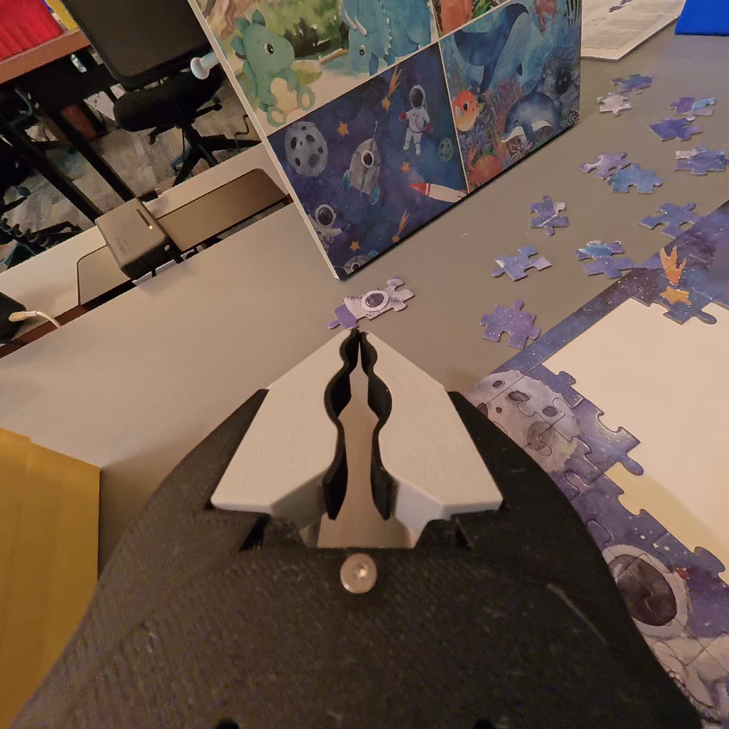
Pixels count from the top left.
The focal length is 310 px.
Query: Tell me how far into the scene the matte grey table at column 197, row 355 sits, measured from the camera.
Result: About 0.26 m.
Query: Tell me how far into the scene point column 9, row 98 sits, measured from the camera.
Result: About 1.94 m.
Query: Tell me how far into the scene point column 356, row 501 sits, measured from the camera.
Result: About 0.18 m.
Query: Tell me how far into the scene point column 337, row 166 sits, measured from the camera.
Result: About 0.23 m.
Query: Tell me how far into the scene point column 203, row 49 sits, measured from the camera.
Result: About 0.19 m.
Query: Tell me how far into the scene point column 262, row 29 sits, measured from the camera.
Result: About 0.18 m.
